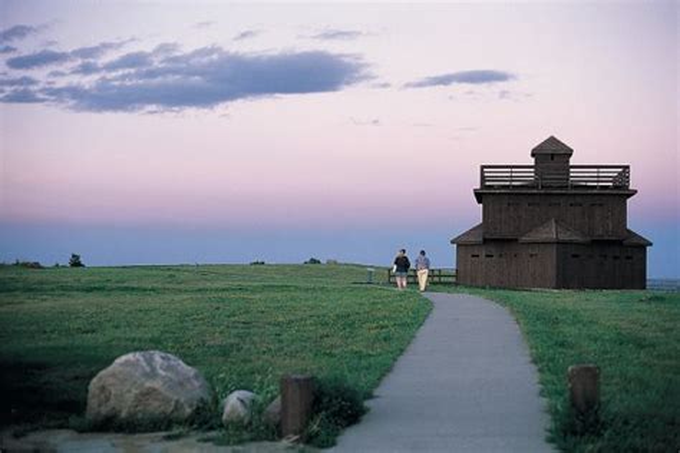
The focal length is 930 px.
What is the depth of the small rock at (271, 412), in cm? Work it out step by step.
Edge pixels: (277, 396), (275, 424)
True size ≈ 36.2 cm
Size in pixels = √((277 − 275)² + (424 − 396)²) = 28 px
Depth = focal length × true size / size in pixels = 930 × 36.2 / 28 = 1202.4 cm
